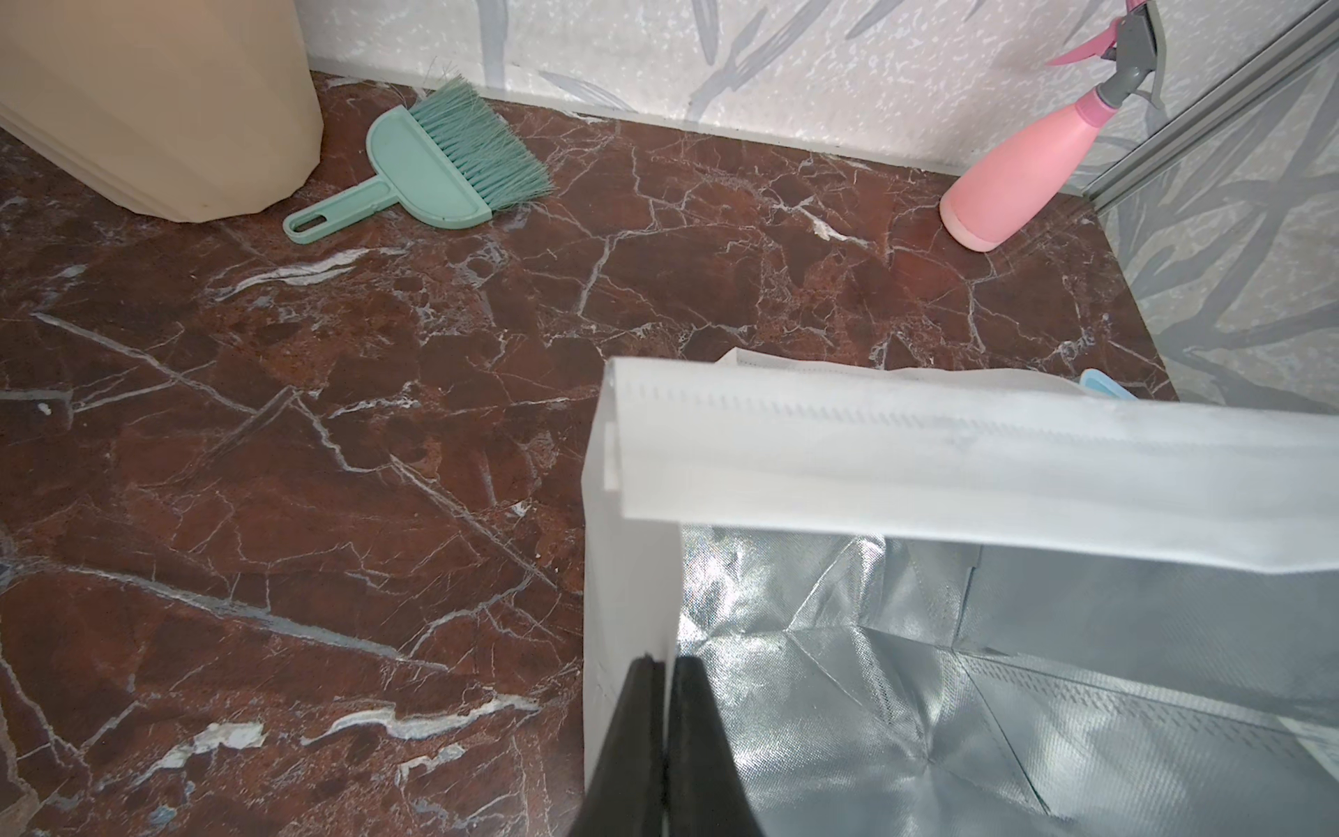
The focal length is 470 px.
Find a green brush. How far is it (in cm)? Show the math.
Location: (453, 164)
Endpoints: (294, 242), (510, 130)
Span in the image = sqrt((510 - 294)**2 + (242 - 130)**2) = 243 px
Actual span ~ 19.1 cm
Distance = focal length * actual span / span in the image = 470 * 19.1 / 243 = 36.9 cm
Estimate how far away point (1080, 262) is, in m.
0.59
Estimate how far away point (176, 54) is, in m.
0.24
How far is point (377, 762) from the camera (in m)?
0.26
